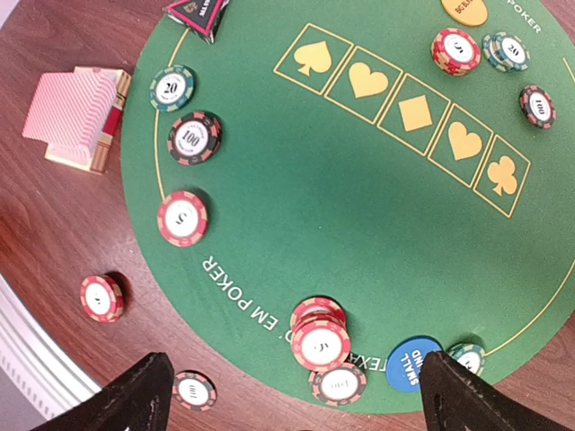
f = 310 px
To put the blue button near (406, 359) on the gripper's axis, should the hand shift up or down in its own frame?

down

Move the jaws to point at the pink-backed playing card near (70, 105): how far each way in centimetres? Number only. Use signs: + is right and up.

-18.9, +9.1

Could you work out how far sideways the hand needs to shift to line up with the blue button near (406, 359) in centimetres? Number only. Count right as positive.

+8.6

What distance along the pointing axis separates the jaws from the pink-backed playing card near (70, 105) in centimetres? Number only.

15.5

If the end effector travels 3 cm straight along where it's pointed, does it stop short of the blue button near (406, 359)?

Yes

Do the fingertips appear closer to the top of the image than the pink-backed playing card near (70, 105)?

No

